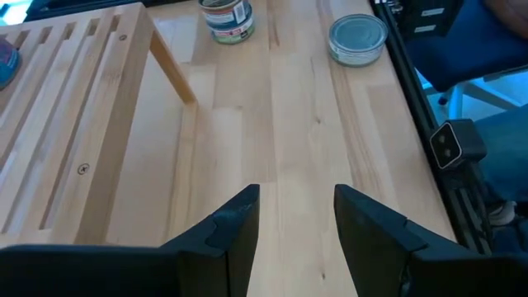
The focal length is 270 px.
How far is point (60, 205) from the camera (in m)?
0.18
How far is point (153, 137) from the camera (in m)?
0.40
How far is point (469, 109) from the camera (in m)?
1.15
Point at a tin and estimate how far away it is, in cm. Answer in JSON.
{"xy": [358, 31], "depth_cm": 40.9}
